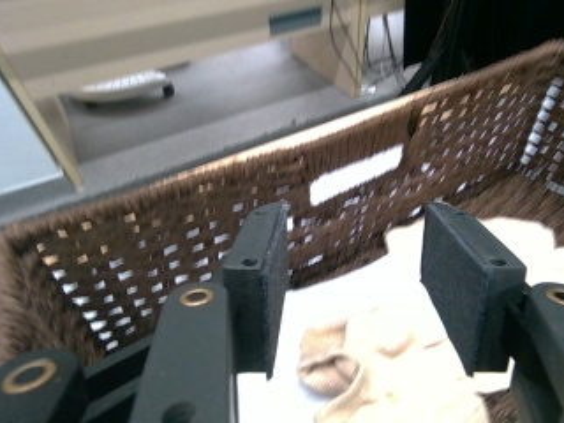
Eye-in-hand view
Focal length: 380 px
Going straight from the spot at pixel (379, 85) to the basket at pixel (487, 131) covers 1567 mm.
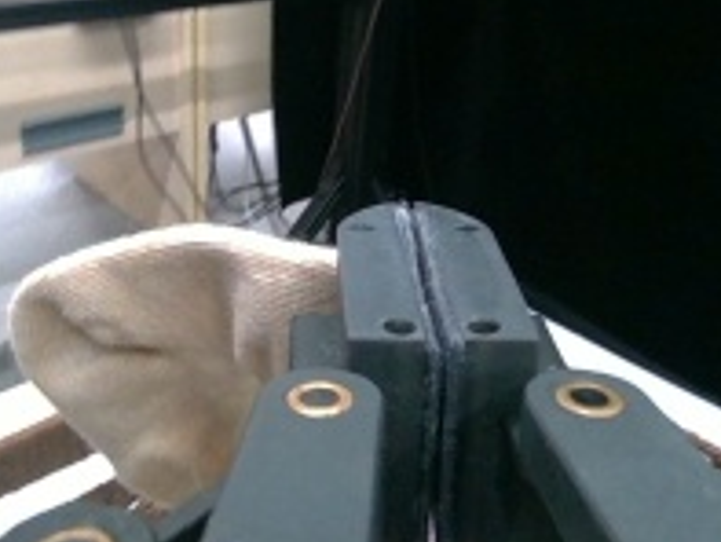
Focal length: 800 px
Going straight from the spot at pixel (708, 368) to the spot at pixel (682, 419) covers 970 mm.
